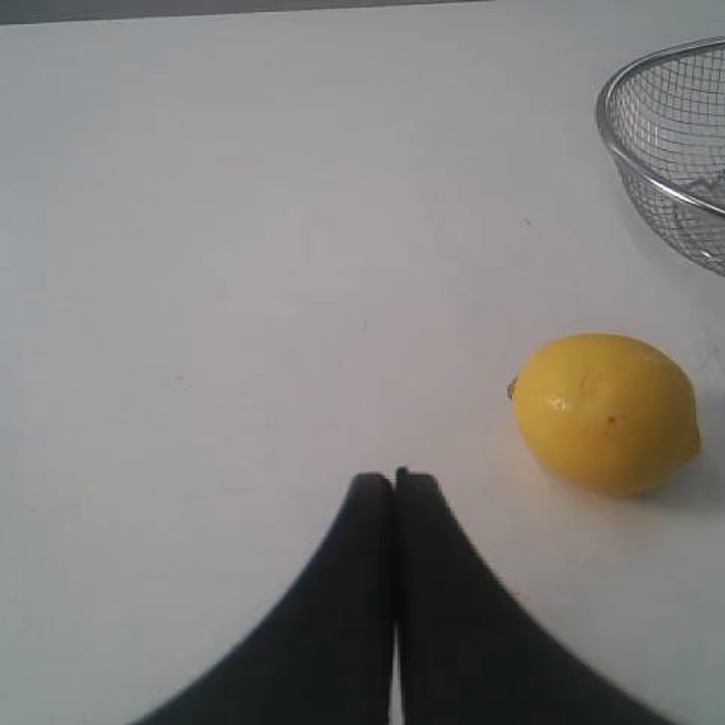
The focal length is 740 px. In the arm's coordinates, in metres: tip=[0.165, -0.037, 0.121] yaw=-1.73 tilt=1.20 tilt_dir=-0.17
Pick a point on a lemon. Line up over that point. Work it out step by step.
Lemon: at (604, 407)
Going straight down, the gripper lands: below the picture
Gap right in the picture ~ 0.070 m
Gap up in the picture ~ 0.091 m
Picture right, in the arm's axes = (cos(yaw), sin(yaw)) = (cos(-1.73), sin(-1.73)) = (-0.159, -0.987)
Picture up, in the arm's axes = (-sin(yaw), cos(yaw)) = (0.987, -0.159)
Move = gap right * picture right + gap up * picture up = 0.070 * (-0.159, -0.987) + 0.091 * (0.987, -0.159) = (0.079, -0.084) m
New position = tip + move = (0.165, -0.037) + (0.079, -0.084) = (0.244, -0.121) m
Distance to move = sqrt(0.079**2 + (-0.084)**2) = 0.115 m
Lined up to begin with (within 0.02 m)? 0.115 >= 0.02, so no
